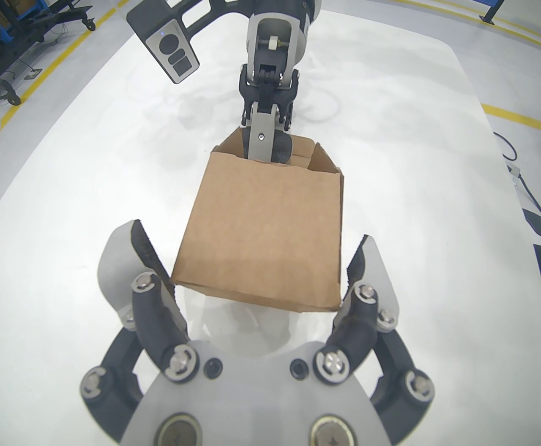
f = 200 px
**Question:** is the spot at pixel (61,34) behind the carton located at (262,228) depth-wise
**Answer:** Yes

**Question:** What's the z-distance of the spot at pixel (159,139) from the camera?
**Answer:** 23.1 centimeters

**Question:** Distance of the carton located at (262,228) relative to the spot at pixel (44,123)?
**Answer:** 174.1 centimeters

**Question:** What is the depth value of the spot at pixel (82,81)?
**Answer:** 125.0 centimeters

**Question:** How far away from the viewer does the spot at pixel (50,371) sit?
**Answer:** 13.7 centimeters

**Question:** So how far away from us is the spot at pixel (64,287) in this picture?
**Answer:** 16.3 centimeters

